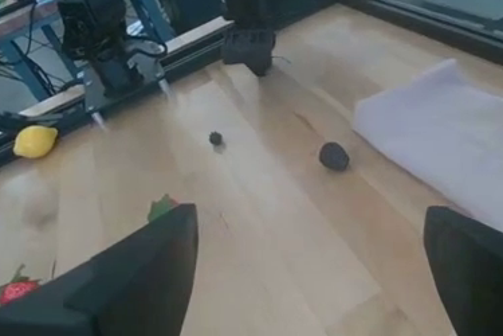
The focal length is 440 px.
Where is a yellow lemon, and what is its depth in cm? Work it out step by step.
Position in the image: (34, 139)
Opposite edges: (32, 157), (38, 125)
Span in pixels = sqrt((38 - 32)**2 + (157 - 125)**2) = 33 px
Real span ~ 4.5 cm
Distance from the camera = focal length * real span / span in pixels = 440 * 4.5 / 33 = 60.0 cm
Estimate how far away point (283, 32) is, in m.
0.71
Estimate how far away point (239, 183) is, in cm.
43.1
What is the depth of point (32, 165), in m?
0.61
